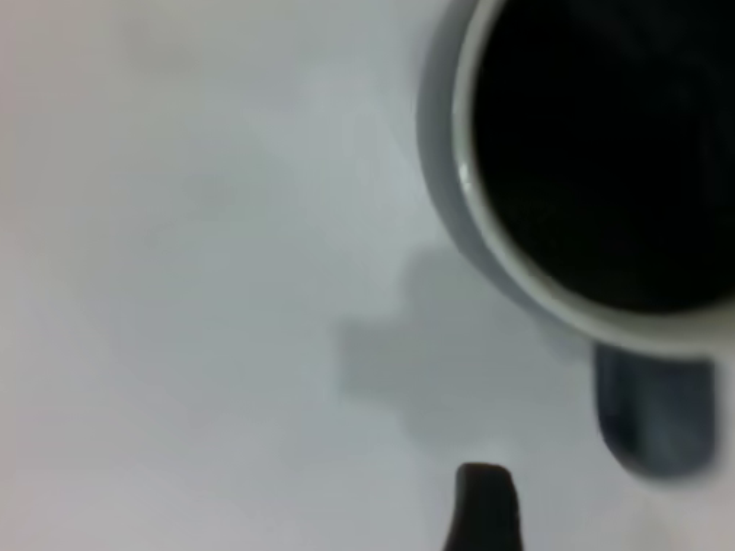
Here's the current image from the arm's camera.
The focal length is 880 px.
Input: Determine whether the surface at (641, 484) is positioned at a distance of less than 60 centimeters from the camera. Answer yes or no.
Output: yes
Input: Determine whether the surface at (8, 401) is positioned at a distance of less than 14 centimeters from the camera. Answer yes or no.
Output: no
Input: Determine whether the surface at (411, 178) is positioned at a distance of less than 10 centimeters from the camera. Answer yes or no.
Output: no
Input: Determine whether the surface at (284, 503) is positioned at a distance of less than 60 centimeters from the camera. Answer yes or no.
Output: yes
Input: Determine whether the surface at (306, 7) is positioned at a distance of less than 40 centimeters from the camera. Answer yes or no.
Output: yes
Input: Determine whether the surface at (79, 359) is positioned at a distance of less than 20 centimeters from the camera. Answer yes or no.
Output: no
